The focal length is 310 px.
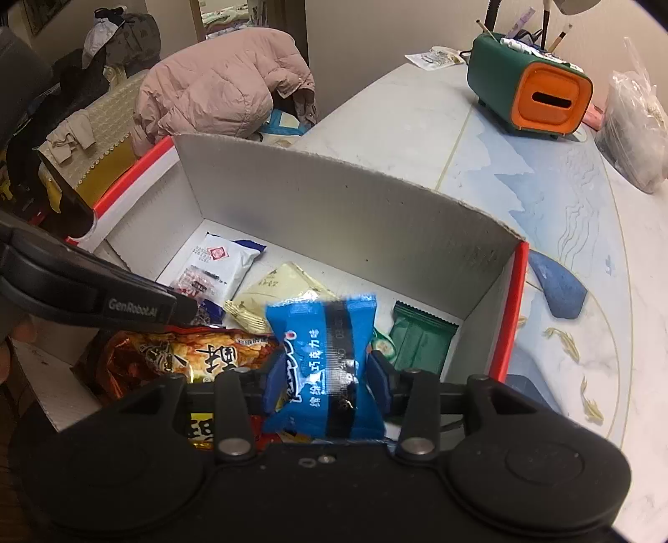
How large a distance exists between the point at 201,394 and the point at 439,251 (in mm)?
165

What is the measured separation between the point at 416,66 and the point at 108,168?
1.46 meters

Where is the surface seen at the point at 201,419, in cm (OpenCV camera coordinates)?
(-6.6, 7.1, 14.3)

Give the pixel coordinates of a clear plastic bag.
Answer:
[635,125]

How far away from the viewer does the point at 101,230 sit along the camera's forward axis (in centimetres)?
18.4

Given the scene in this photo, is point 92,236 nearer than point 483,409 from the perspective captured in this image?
No

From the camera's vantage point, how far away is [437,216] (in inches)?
6.86

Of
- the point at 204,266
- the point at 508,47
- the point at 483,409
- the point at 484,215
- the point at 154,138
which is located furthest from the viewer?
the point at 154,138

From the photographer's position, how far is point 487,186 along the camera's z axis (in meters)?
0.33

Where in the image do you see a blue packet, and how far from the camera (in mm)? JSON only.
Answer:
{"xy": [326, 359], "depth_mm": 135}

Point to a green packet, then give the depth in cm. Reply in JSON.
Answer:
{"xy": [422, 338], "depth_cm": 22.1}

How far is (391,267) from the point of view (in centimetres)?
23.1

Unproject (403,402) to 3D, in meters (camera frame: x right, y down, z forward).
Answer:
(0.025, 0.039, 0.095)

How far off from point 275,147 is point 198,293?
0.426 ft

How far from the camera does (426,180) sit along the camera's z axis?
0.33m

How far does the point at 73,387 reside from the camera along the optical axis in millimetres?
156

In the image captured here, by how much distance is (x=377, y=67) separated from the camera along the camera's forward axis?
2.835 ft

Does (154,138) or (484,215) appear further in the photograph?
(154,138)

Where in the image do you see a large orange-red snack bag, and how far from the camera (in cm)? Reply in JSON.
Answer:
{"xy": [167, 355], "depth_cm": 15.3}

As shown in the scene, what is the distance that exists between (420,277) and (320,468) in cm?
19.0

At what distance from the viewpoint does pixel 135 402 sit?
7.0cm
